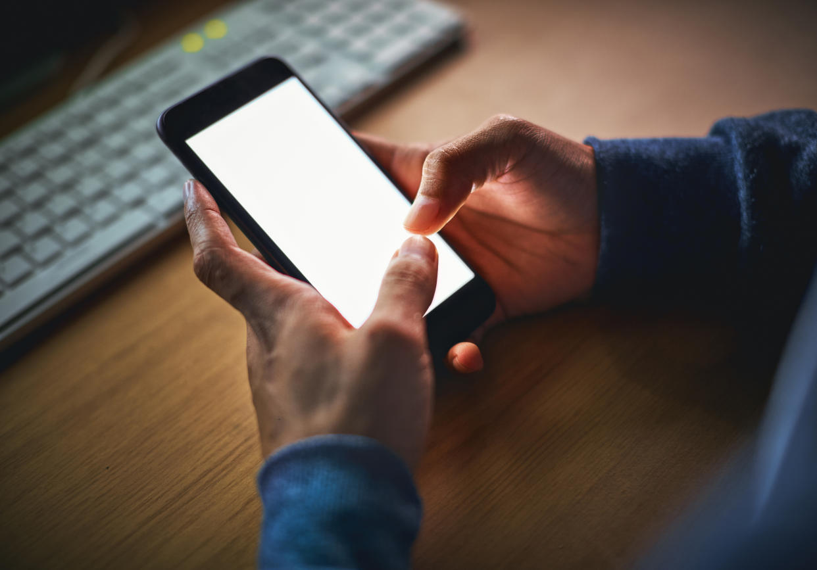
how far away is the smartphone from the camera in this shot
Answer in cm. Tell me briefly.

From the lens, the smartphone is about 24.2 cm away.

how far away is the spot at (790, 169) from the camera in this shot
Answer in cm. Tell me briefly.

From the lens, the spot at (790, 169) is about 22.4 cm away.

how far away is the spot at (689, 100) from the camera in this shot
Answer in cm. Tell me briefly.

From the lens, the spot at (689, 100) is about 30.9 cm away.

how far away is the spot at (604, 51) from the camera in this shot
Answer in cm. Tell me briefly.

From the lens, the spot at (604, 51) is about 34.5 cm away.

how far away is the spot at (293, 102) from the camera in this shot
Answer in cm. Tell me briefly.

From the lens, the spot at (293, 102) is about 25.7 cm away.

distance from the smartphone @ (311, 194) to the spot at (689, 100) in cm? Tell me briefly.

A string stretched from the smartphone @ (311, 194) to the spot at (689, 100) would measure 18.8 cm.

